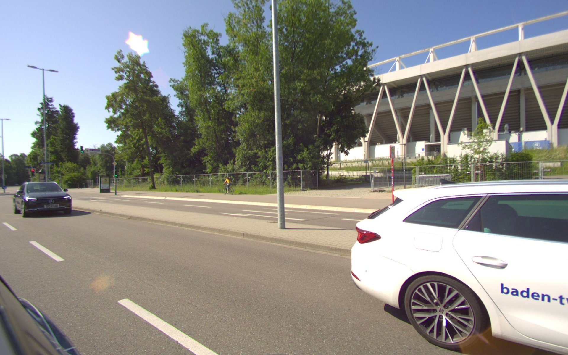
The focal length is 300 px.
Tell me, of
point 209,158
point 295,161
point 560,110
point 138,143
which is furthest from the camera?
point 560,110

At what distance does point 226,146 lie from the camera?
39.1 metres

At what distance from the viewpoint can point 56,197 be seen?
14826mm

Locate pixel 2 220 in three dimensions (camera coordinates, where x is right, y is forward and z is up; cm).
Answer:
(-1199, 1279, -186)

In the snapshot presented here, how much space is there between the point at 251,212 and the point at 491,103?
68.7 metres

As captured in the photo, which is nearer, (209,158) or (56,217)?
(56,217)

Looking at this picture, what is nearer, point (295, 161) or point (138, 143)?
point (295, 161)

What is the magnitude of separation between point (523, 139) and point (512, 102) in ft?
44.3

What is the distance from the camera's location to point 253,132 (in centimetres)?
3470

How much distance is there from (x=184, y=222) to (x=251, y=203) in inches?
397

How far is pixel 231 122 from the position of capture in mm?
39728

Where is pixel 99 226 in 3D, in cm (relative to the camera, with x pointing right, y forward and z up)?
(-621, 1018, -167)

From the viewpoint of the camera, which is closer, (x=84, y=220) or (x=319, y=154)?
(x=84, y=220)

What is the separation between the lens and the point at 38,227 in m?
10.3

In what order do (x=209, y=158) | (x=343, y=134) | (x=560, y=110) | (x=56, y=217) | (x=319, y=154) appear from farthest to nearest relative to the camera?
(x=560, y=110) → (x=343, y=134) → (x=209, y=158) → (x=319, y=154) → (x=56, y=217)

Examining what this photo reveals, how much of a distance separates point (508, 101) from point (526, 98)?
113 inches

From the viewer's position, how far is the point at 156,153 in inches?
2090

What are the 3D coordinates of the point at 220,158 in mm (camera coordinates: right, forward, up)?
(-7817, 39352, 2366)

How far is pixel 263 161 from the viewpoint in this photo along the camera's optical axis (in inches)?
1269

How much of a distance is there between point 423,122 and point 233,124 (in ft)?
182

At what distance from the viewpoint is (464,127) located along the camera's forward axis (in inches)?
2806

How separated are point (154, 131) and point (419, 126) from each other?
62.7m

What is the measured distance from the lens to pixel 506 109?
62.8 metres
